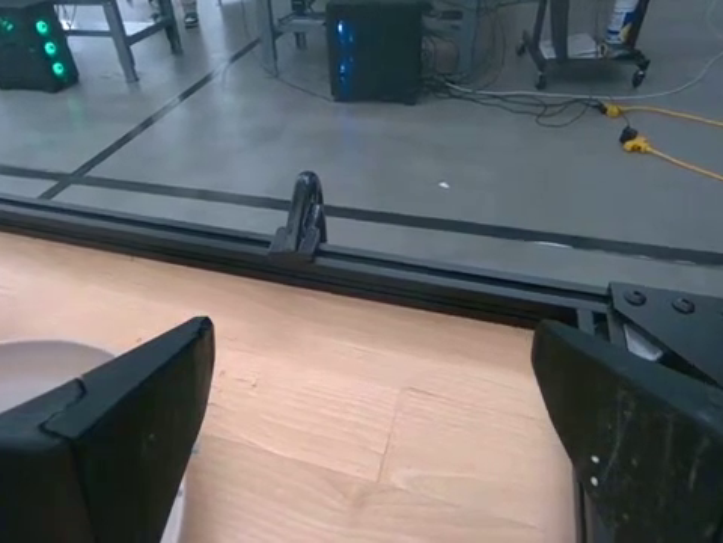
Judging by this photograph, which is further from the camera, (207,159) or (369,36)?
(369,36)

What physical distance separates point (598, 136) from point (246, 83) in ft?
6.051

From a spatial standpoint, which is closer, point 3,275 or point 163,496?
point 163,496

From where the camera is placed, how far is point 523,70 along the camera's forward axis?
8.759ft

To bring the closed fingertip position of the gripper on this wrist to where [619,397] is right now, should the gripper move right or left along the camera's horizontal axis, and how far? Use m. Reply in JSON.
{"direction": "right", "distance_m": 0.039}

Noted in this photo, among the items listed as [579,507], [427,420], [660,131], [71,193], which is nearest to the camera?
[579,507]

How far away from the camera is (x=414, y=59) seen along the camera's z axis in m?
2.415

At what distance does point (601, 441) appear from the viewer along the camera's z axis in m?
0.087

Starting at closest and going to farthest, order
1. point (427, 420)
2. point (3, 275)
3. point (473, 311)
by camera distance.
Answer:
point (427, 420)
point (473, 311)
point (3, 275)

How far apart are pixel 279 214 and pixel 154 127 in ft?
3.625

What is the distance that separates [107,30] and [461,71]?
7.899 feet

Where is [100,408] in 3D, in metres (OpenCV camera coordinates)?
(-0.035, 0.018, 0.062)

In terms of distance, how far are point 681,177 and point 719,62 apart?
4.266ft

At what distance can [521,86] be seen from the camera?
252.2 centimetres

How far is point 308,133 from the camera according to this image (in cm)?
223.3

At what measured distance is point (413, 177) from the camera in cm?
189.7

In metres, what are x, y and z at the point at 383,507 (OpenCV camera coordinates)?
(0.008, 0.091, 0.188)

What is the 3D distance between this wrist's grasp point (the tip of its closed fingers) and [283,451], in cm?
11.7

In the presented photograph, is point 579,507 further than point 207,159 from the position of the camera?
No

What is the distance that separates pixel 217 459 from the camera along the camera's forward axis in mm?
200

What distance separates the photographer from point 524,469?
199mm

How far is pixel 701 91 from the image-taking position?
93.92 inches

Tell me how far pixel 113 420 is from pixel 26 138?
297.0 centimetres

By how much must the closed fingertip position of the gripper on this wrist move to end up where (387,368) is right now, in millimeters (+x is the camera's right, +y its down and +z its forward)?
(9, 29, 128)

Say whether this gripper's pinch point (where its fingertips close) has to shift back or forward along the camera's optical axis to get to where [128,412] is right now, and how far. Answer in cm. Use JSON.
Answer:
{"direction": "back", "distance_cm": 4.2}

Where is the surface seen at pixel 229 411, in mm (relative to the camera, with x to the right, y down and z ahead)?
(-61, 64, 219)

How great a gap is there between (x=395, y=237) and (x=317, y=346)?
1.371m
